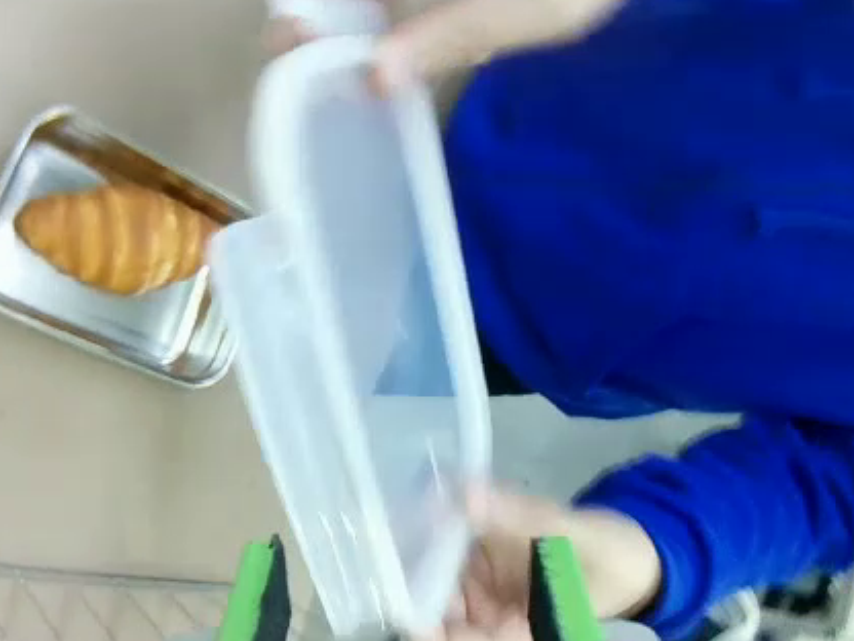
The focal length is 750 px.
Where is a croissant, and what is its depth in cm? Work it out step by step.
Location: (124, 239)
Edge pixels: (92, 286), (129, 183)
Size in the image = sqrt((129 - 92)**2 + (286 - 183)**2) = 109 px
Physical size ~ 6.9 cm
Depth = focal length * physical size / size in the image = 750 * 6.9 / 109 = 47.5 cm
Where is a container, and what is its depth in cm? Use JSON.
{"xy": [165, 331], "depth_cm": 51.7}
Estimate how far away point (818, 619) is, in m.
3.545
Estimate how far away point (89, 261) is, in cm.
44.5
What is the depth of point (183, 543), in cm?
53.6
